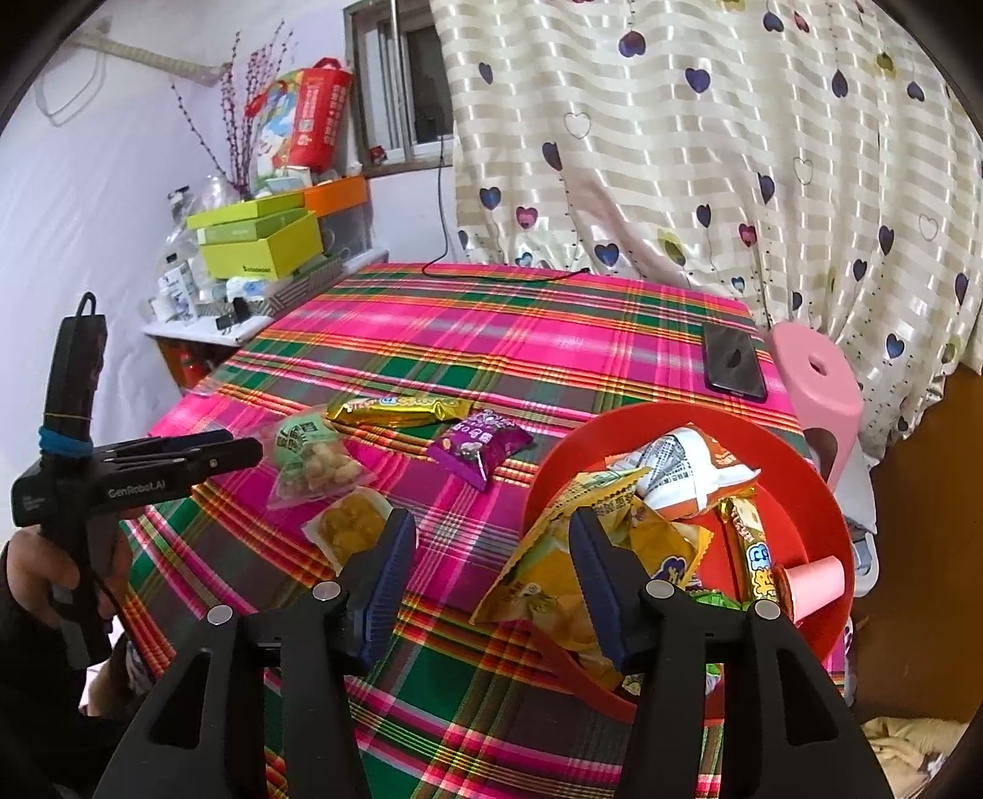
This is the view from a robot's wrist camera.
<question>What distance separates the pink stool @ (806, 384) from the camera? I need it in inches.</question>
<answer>17.0 in.</answer>
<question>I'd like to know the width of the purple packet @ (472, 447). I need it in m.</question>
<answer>0.057 m.</answer>
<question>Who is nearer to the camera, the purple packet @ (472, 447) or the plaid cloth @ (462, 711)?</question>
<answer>The plaid cloth.</answer>
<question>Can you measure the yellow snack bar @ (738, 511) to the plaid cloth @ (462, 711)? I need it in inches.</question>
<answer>8.1 in.</answer>
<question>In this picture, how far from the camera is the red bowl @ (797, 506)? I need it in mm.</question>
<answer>206 mm.</answer>
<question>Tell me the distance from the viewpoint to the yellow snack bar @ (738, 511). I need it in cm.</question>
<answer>20.3 cm.</answer>
